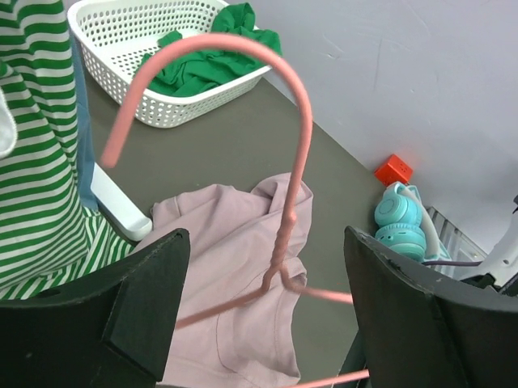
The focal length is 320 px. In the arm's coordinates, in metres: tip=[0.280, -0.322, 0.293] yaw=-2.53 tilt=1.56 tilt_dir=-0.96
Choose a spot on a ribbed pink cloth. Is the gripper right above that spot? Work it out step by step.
Ribbed pink cloth: pixel (239, 347)
Spot straight below the gripper: (166, 356)
Gap right in the image: about 0.084 m
Gap up in the image: about 0.018 m
Image right, in the arm's axes = (cos(yaw), sin(yaw)) = (cos(-2.53), sin(-2.53)) = (-0.819, -0.574)
Image up, in the arm's axes = (-sin(yaw), cos(yaw)) = (0.574, -0.819)
Move = gap right * image right + gap up * image up = 0.084 * (-0.819, -0.574) + 0.018 * (0.574, -0.819) = (-0.058, -0.063) m
New position = tip + move = (0.280, -0.322) + (-0.058, -0.063) = (0.222, -0.385) m
Distance to move = sqrt((-0.058)^2 + (-0.063)^2) = 0.086 m
Lined up (within 0.02 m)? 0.086 >= 0.02, so no
